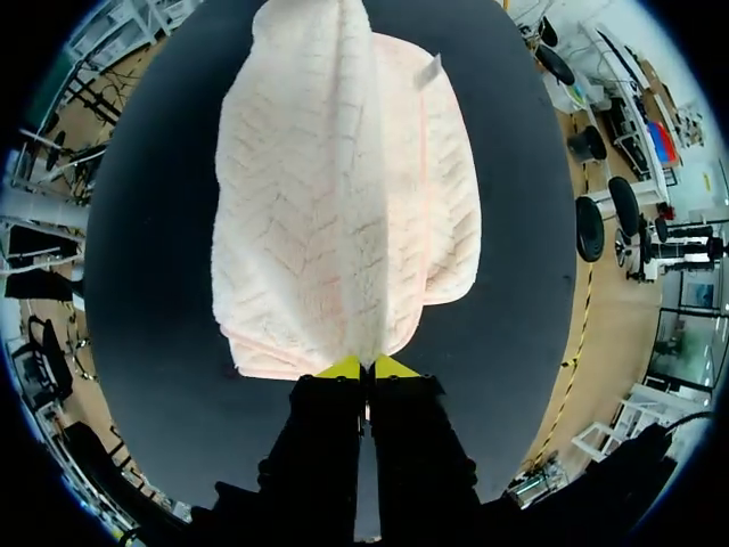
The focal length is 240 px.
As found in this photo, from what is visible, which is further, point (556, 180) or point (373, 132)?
point (556, 180)

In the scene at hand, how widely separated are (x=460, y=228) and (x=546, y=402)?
29.0cm

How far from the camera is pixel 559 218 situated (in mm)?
229

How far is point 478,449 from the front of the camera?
21.9 cm

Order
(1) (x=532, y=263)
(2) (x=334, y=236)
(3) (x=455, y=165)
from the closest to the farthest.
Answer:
1. (2) (x=334, y=236)
2. (3) (x=455, y=165)
3. (1) (x=532, y=263)

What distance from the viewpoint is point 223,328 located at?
0.158 m

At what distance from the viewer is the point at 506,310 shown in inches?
8.58

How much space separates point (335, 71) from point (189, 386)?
334mm

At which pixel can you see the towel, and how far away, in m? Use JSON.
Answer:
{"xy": [332, 194], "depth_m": 0.156}

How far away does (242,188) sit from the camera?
0.158 m

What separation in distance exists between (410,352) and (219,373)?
0.601 feet

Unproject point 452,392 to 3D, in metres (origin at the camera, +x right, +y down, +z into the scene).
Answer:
(0.084, 0.124, 0.211)

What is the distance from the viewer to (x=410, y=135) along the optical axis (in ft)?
0.578

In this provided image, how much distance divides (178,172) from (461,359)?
345mm

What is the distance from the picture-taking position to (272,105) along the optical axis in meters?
0.160

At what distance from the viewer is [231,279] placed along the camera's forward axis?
0.156 meters

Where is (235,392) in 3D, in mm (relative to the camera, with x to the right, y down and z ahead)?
(-130, 117, 183)

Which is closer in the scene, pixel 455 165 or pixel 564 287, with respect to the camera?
pixel 455 165
